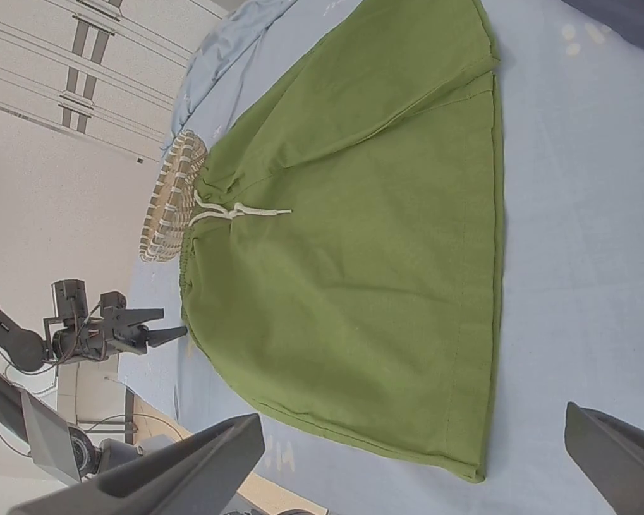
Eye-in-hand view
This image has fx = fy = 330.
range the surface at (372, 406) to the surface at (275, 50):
66.3 centimeters
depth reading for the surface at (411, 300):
20.9 centimeters
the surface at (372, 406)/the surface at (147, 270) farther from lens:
The surface at (147, 270)
